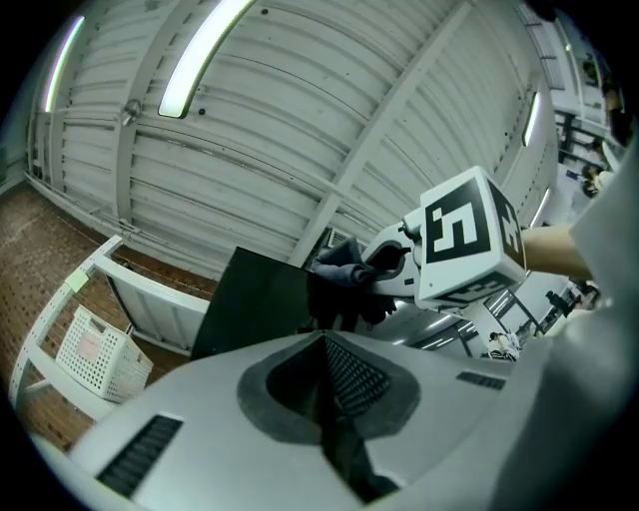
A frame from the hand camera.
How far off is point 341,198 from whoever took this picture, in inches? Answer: 45.1 in
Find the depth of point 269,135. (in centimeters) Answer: 96.4 cm
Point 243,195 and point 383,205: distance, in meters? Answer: 1.366 m
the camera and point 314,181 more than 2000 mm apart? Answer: nope
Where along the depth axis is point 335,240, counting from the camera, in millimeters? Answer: 1290 mm
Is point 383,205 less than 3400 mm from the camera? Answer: yep
